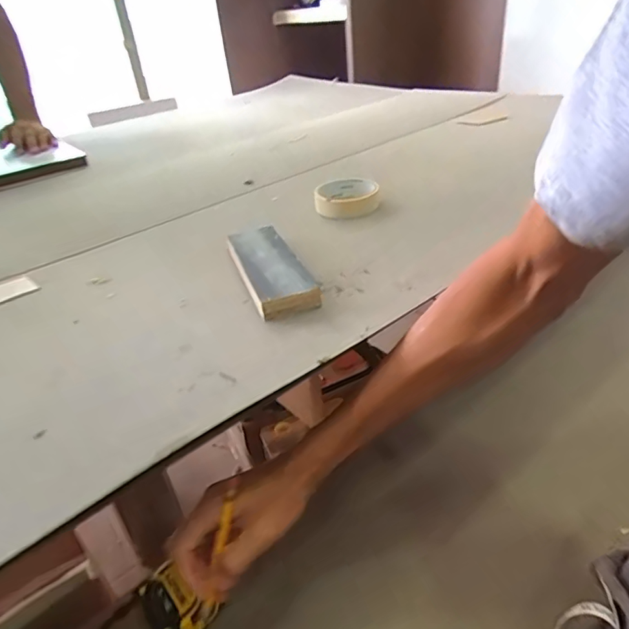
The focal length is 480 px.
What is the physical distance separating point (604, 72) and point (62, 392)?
1.360 feet

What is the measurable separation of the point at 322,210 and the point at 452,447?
13.50 inches

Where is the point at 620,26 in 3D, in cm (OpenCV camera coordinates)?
(15.2, -14.3, 23.8)

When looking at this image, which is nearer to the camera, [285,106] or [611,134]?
[611,134]

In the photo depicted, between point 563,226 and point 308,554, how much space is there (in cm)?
41.3

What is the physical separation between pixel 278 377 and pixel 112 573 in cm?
33.7

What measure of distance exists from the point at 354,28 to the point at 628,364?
152.2 cm

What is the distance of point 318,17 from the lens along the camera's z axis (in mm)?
1551

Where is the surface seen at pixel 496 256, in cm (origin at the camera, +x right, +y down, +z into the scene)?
(14.5, -4.7, 38.3)

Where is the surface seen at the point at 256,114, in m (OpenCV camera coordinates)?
(-0.154, -0.526, 1.259)

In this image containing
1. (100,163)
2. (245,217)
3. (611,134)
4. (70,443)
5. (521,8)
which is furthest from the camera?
(521,8)

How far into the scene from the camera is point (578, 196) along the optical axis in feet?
0.934

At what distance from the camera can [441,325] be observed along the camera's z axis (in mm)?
393

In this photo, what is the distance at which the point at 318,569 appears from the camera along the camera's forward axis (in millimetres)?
503

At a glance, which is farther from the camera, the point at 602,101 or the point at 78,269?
the point at 78,269

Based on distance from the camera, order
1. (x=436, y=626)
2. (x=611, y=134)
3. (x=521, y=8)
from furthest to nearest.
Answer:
(x=521, y=8)
(x=436, y=626)
(x=611, y=134)

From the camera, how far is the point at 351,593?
0.477 m

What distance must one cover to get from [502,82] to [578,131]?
166.7 cm

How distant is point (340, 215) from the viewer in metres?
0.632

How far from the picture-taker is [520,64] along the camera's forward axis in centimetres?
168.0

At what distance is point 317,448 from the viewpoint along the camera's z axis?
0.401m

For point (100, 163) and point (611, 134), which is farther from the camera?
point (100, 163)

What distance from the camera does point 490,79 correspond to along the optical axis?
1.801m
